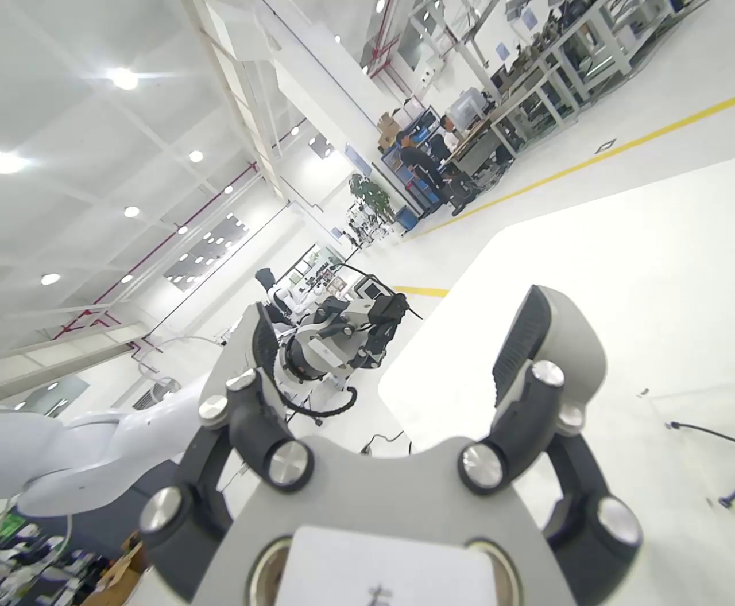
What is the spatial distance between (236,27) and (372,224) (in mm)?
3707

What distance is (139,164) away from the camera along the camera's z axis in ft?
14.78

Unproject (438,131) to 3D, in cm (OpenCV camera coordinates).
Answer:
(82.8, -255.4, 426.5)

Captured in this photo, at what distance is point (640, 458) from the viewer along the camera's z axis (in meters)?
0.22

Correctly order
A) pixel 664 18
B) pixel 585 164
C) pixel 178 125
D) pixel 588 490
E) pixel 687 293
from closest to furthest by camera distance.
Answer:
pixel 588 490 → pixel 687 293 → pixel 585 164 → pixel 664 18 → pixel 178 125

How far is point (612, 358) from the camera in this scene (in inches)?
11.49

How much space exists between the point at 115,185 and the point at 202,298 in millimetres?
2672

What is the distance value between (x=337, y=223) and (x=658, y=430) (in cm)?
671.8

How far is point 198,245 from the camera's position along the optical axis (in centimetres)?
619.6

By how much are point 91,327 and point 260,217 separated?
3993 millimetres

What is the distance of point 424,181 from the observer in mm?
4464

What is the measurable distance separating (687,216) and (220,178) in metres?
7.83

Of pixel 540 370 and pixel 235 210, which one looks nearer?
pixel 540 370

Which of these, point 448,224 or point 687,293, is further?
point 448,224

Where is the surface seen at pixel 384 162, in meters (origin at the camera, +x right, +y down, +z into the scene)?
(-0.088, -2.098, 4.424)

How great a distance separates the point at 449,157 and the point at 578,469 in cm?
446.7

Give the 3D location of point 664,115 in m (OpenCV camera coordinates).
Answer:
(1.970, -1.203, 1.825)

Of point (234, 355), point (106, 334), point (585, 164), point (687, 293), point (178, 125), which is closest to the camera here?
point (234, 355)

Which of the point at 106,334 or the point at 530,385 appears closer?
the point at 530,385

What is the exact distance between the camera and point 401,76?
6.03 meters

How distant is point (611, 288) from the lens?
0.36m

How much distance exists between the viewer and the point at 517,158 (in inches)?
148.58

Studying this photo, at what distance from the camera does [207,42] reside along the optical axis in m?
4.11
